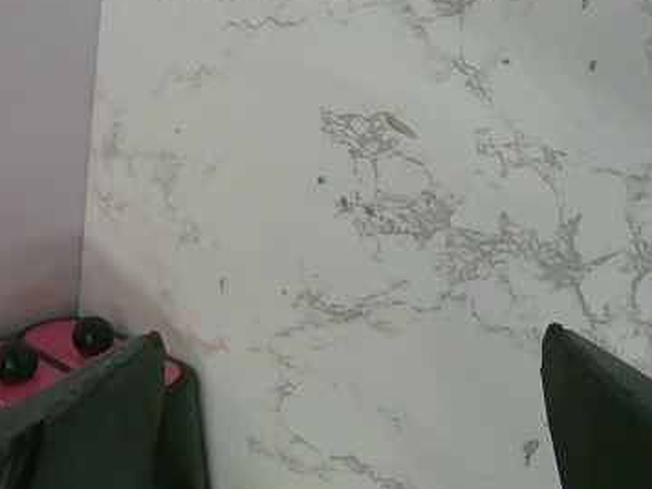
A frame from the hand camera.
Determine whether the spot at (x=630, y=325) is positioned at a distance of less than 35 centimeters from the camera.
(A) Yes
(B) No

A

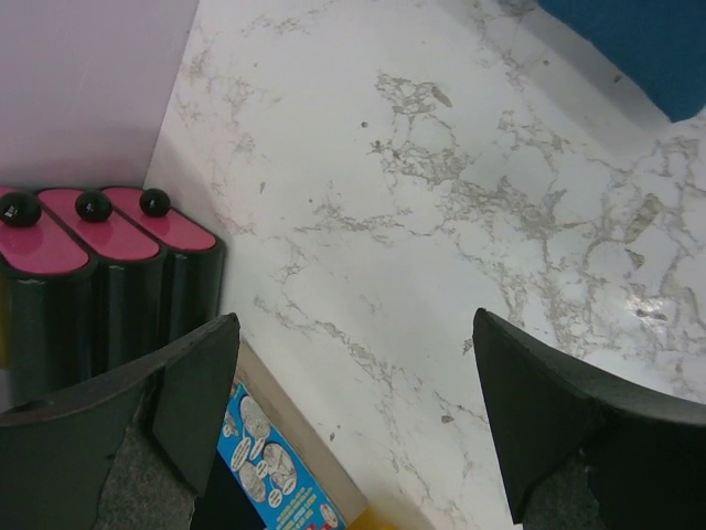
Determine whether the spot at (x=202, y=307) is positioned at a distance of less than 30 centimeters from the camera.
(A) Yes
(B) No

B

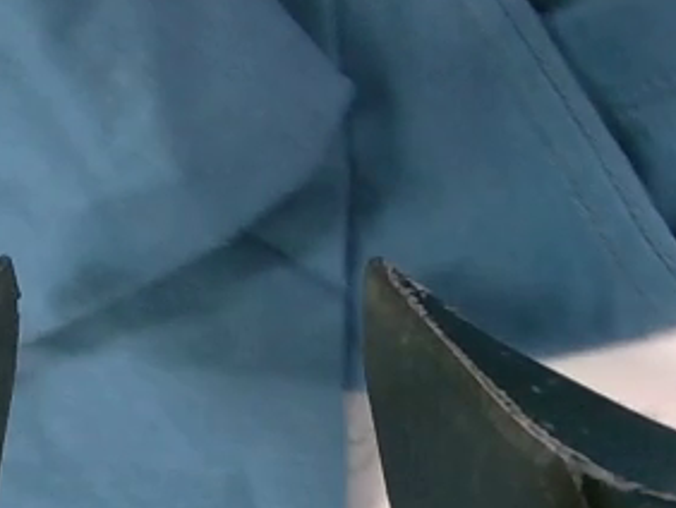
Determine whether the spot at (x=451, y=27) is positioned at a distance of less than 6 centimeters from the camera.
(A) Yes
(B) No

B

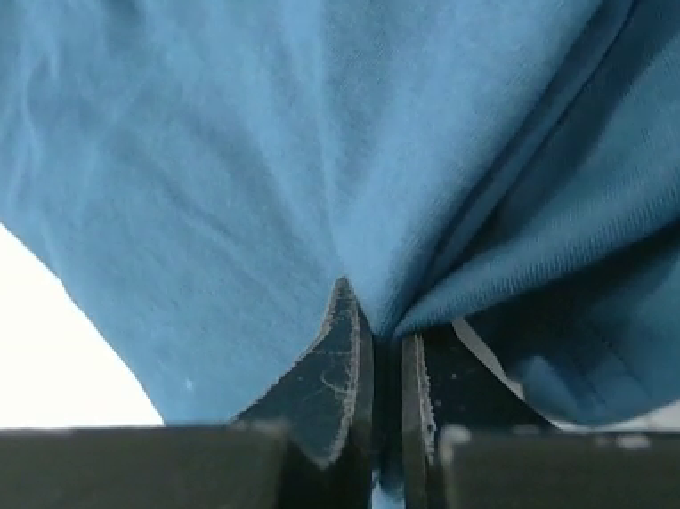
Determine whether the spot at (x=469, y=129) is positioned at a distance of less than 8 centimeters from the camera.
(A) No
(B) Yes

A

